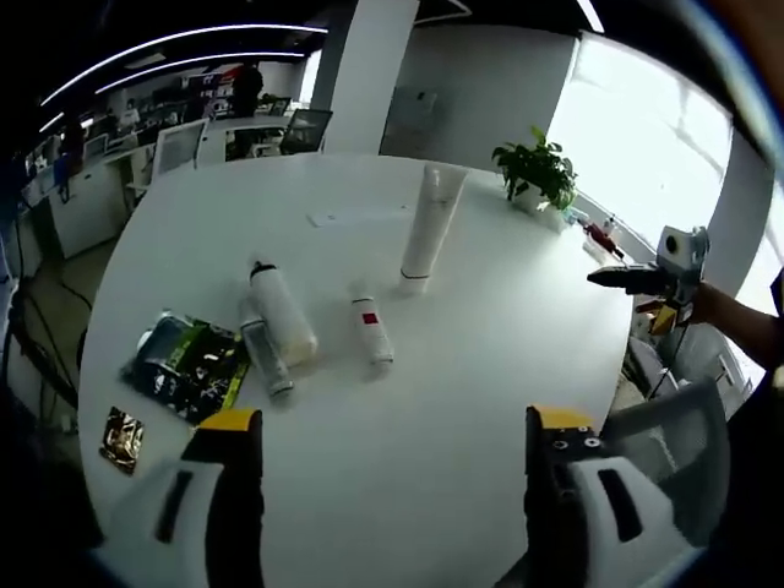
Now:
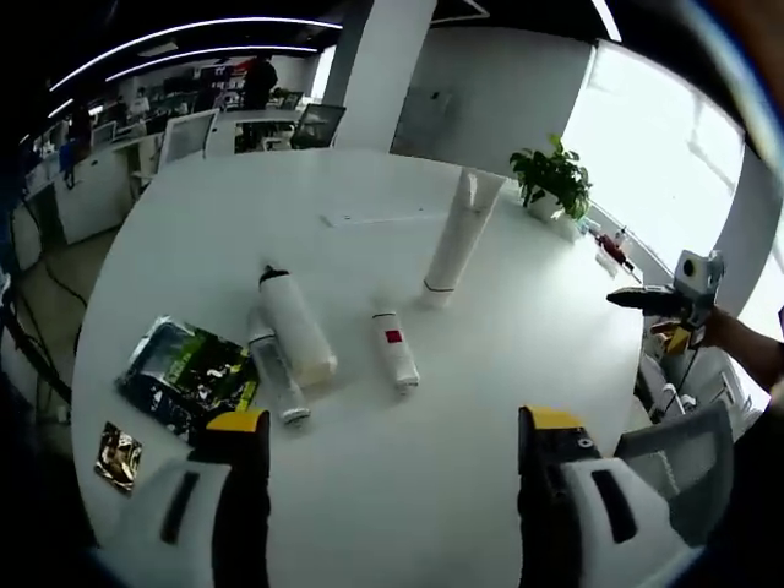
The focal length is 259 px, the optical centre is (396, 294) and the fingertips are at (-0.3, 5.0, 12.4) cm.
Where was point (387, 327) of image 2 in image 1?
[364, 311]
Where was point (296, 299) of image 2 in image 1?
[283, 289]
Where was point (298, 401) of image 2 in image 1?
[284, 376]
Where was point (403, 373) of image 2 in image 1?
[379, 350]
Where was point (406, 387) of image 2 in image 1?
[382, 363]
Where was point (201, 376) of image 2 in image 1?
[199, 360]
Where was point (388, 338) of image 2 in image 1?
[365, 320]
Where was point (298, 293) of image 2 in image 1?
[284, 284]
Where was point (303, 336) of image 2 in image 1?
[288, 321]
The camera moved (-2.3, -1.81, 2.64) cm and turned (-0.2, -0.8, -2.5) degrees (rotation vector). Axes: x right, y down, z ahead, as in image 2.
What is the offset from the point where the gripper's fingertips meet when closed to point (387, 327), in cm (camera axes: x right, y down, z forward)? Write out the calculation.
Match in image 1: (364, 311)
Lens distortion: small
Corrected for the turn = (364, 311) rotated by (0.2, 0.8, 2.5) degrees = (367, 309)
Parallax in x = 367 - 387 = -20 px
Pixels from centre = 367 - 396 = -29 px
Depth = (focal length · move right - pixels from centre · move ahead) / parallax = (259 · (-2.3) - (-29) · 2.64) / (-20) = (-595.7 - (-76.56)) / (-20) = -519.14 / (-20) = 26.0 cm
Right of the camera = (x - centre x) · depth / focal length = (387 - 396) · 26.0 / 259 = -0.9 cm
Down from the camera = (y - centre y) · depth / focal length = (327 - 294) · 26.0 / 259 = 3.3 cm
Offset = (right, down, depth) - fingertips = (-0.9, 3.3, 26.0) - (-0.3, 5.0, 12.4) = (-0.6, -1.7, 13.6) cm
Would closing now pinch that exact spot? no
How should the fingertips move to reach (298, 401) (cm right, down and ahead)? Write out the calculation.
Match in image 1: (284, 376)
Lens distortion: too large to triangulate
Depth by eye ≈ 18.2 cm
Right of the camera ≈ -7.8 cm
Down from the camera ≈ 8.5 cm
Offset = (right, down, depth) - fingertips = (-7.8, 8.5, 18.2) - (-0.3, 5.0, 12.4) = (-7.5, 3.5, 5.8) cm
Would closing now pinch that exact spot? no
